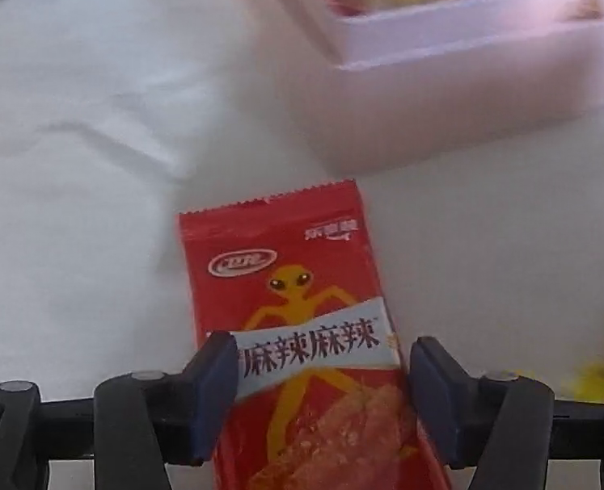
red spicy-strip snack packet (x, y): <308, 358>
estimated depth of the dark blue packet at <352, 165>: Not in view
point <475, 17> depth estimate: 19.3 centimeters
